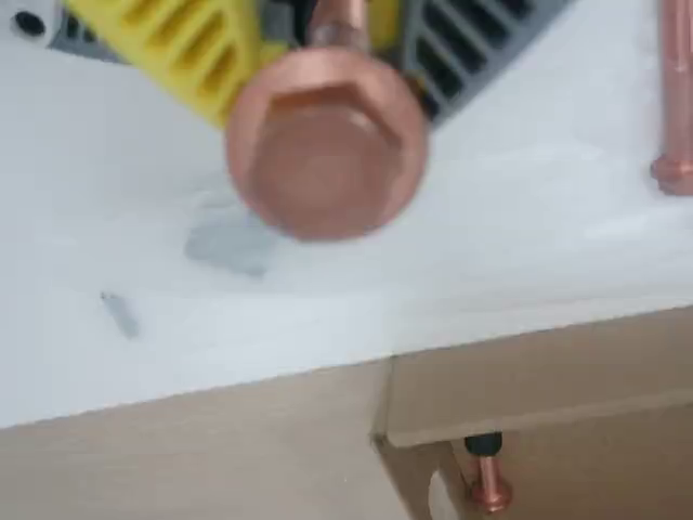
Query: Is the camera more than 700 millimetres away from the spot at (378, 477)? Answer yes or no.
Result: no
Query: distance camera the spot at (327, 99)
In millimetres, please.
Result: Around 63 millimetres.
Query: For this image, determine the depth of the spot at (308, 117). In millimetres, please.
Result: Around 63 millimetres.
